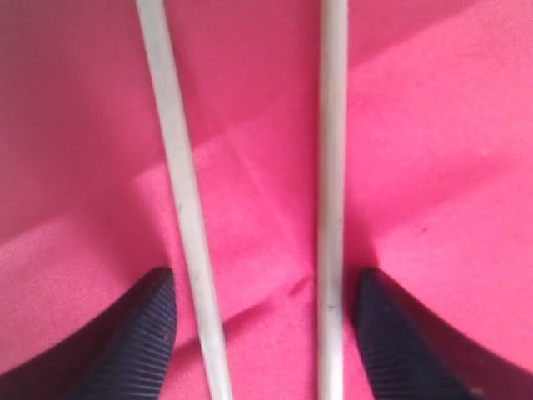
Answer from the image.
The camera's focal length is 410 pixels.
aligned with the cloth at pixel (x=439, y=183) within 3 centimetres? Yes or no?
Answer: no
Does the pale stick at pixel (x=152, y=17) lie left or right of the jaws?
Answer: left
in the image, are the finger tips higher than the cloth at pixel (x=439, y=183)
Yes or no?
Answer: no
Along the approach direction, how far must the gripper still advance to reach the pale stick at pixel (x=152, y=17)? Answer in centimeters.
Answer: 1.8 centimetres
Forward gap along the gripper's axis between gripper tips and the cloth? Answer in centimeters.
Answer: 0.6 centimetres
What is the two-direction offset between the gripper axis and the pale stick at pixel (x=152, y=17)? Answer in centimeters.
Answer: left 3.1 centimetres, then up 7.7 centimetres
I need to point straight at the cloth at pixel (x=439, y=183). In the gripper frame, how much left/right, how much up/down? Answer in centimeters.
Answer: right 4.7 centimetres, then up 3.4 centimetres
